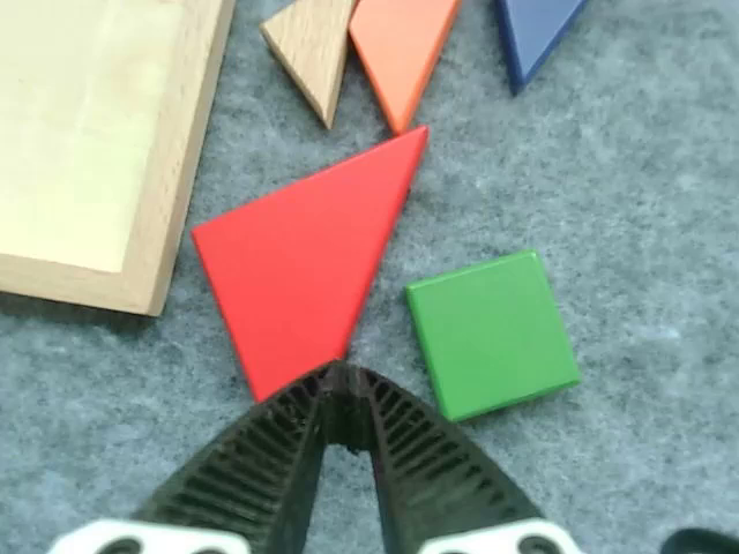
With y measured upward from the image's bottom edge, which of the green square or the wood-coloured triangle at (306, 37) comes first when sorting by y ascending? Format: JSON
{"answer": "the green square"}

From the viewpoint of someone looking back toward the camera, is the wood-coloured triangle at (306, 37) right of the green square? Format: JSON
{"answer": "yes"}

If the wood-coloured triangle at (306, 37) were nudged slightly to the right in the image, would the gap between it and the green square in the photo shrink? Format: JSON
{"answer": "yes"}

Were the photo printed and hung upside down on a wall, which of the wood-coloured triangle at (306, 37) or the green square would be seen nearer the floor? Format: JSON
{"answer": "the wood-coloured triangle"}

